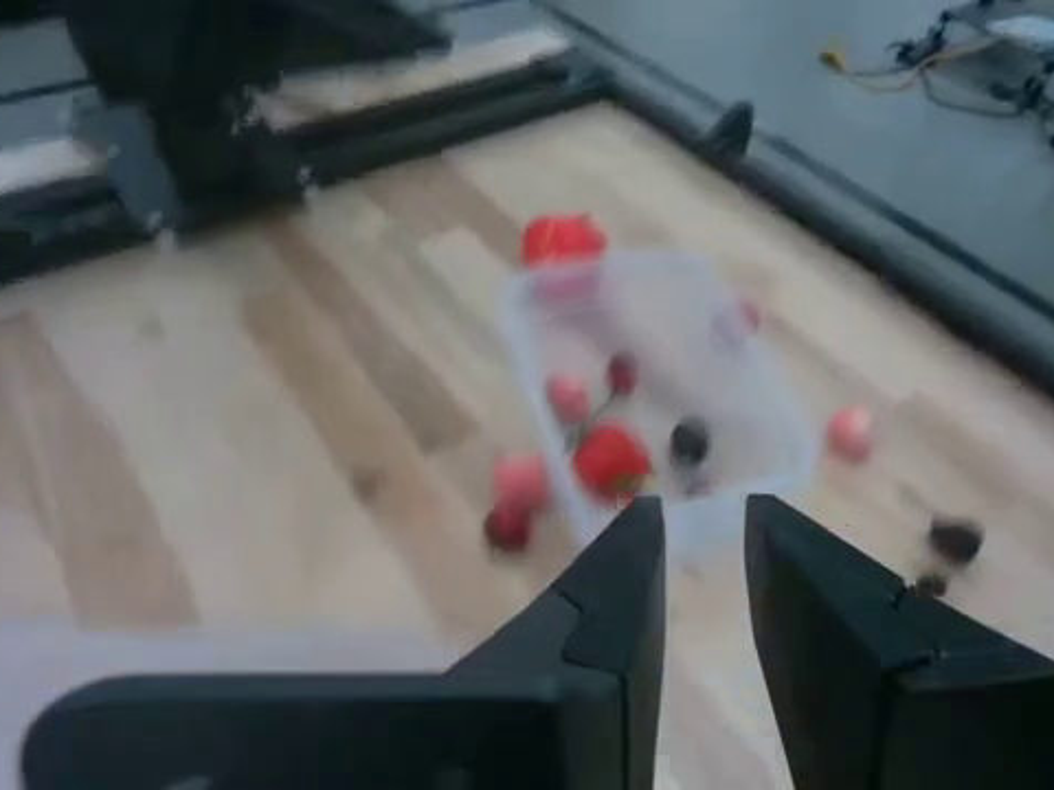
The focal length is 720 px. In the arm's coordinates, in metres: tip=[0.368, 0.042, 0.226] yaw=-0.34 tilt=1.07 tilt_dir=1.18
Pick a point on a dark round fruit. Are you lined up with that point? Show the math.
Dark round fruit: at (690, 442)
Going straight down, the gripper lands: below the picture
Gap right in the picture ≈ 0.042 m
Gap up in the picture ≈ 0.195 m
Picture right, in the arm's axes = (cos(yaw), sin(yaw)) = (cos(-0.34), sin(-0.34)) = (0.943, -0.333)
Picture up, in the arm's axes = (-sin(yaw), cos(yaw)) = (0.333, 0.943)
Move = gap right * picture right + gap up * picture up = 0.042 * (0.943, -0.333) + 0.195 * (0.333, 0.943) = (0.105, 0.170) m
Goal = tip + move = (0.368, 0.042) + (0.105, 0.170) = (0.473, 0.212) m
Length of the move = sqrt(0.105^2 + 0.170^2) = 0.200 m
Lined up (within 0.02 m)? 0.200 >= 0.02, so no
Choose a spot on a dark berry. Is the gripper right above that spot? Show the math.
Dark berry: at (954, 536)
Going straight down, the gripper lands: below the picture
Gap right in the picture ≈ 0.186 m
Gap up in the picture ≈ 0.141 m
Picture right, in the arm's axes = (cos(yaw), sin(yaw)) = (cos(-0.34), sin(-0.34)) = (0.943, -0.333)
Picture up, in the arm's axes = (-sin(yaw), cos(yaw)) = (0.333, 0.943)
Move = gap right * picture right + gap up * picture up = 0.186 * (0.943, -0.333) + 0.141 * (0.333, 0.943) = (0.222, 0.071) m
Goal = tip + move = (0.368, 0.042) + (0.222, 0.071) = (0.590, 0.113) m
Length of the move = sqrt(0.222^2 + 0.071^2) = 0.233 m
Lined up (within 0.02 m)? 0.233 >= 0.02, so no
